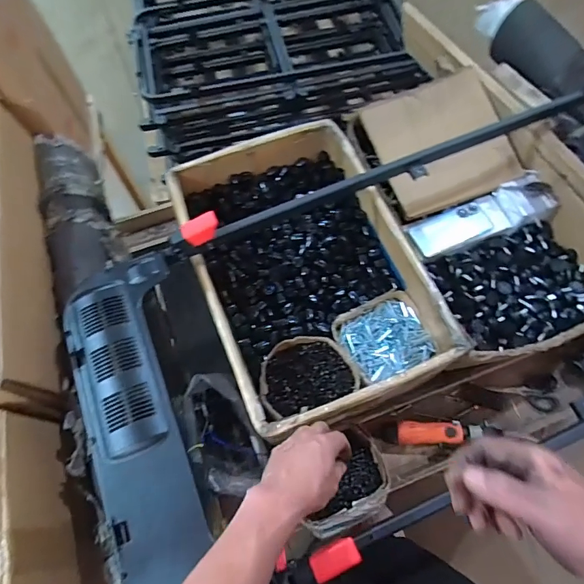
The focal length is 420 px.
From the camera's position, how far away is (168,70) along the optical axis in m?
1.816

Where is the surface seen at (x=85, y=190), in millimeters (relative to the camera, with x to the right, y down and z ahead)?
(-388, -191, 790)

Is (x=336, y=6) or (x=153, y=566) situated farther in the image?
(x=336, y=6)

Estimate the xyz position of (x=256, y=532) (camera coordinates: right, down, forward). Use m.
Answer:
(-0.034, 0.232, 0.406)

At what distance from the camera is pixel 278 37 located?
5.268ft

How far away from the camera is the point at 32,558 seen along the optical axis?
531 millimetres

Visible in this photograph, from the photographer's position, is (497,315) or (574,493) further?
(497,315)

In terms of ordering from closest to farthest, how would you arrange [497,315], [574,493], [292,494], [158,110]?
[574,493], [292,494], [497,315], [158,110]

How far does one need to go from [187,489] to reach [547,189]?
0.825 metres

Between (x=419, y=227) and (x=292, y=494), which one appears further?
(x=419, y=227)

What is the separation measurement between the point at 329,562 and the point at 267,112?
163.9 centimetres

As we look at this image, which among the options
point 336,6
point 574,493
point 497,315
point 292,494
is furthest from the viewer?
point 336,6

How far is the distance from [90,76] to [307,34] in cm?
105.6

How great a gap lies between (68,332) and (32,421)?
0.133 metres

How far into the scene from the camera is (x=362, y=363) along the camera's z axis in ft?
2.460

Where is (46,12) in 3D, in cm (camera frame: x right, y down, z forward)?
(-114.6, -130.1, 195.6)

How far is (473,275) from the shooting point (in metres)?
0.827

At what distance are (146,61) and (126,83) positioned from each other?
0.567 m

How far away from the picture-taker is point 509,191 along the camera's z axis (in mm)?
841

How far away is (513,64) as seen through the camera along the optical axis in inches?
38.36

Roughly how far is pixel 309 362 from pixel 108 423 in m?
0.343

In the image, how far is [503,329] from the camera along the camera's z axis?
788 mm

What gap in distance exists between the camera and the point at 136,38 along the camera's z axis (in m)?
1.566
